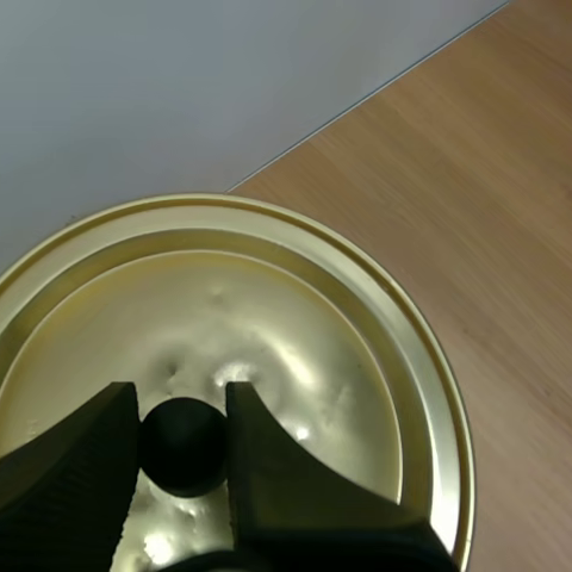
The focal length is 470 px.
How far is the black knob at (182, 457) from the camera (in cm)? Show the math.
Actual size ≈ 2.5 cm
Edges: (182, 398), (182, 496)
Apparent size = 496 - 398 = 98 px
Depth = focal length × actual size / apparent size = 470 × 2.5 / 98 = 12.0 cm
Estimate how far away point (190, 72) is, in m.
0.21
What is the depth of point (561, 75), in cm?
42.2
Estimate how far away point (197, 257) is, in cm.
15.7
